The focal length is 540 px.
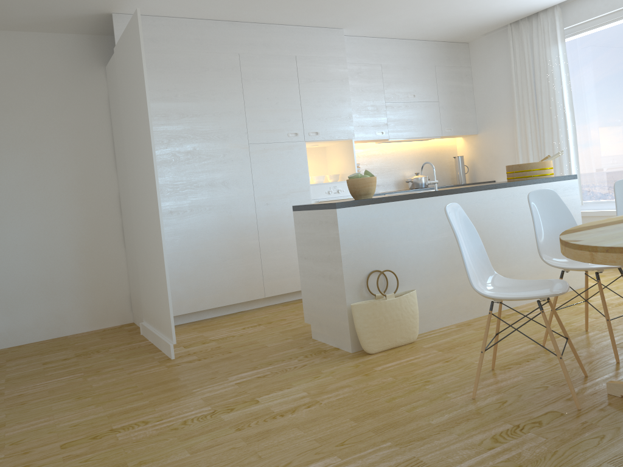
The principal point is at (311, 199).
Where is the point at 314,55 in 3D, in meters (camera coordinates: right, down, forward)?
(0.03, -1.46, 5.43)

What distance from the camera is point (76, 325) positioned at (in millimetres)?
4816

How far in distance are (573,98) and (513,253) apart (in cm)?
250

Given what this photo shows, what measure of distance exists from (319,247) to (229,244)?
1539 mm

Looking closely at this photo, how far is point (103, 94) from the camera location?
16.4ft

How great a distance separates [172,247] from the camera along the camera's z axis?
183 inches

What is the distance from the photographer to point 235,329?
14.3ft

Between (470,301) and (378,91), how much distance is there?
9.65 feet

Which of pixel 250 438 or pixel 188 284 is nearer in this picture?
pixel 250 438

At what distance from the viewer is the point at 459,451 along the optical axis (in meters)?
2.02

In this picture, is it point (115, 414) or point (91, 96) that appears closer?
point (115, 414)

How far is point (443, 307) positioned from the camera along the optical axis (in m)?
3.75

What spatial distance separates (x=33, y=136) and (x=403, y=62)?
3.96 metres

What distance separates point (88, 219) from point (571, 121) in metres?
4.89

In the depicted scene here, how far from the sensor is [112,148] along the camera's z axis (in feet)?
16.5

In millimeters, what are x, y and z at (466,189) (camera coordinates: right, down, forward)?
(1130, -74, 3914)

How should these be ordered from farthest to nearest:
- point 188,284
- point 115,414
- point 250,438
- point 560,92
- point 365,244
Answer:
point 560,92 → point 188,284 → point 365,244 → point 115,414 → point 250,438

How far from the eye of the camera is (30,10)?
4.27 metres

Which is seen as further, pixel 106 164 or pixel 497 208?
pixel 106 164

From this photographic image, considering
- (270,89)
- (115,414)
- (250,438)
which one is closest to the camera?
(250,438)

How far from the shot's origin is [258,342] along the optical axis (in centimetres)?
388

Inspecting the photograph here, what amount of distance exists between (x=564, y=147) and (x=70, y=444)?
5.24 m

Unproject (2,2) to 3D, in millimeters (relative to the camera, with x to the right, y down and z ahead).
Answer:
(-2334, -1485, 4062)
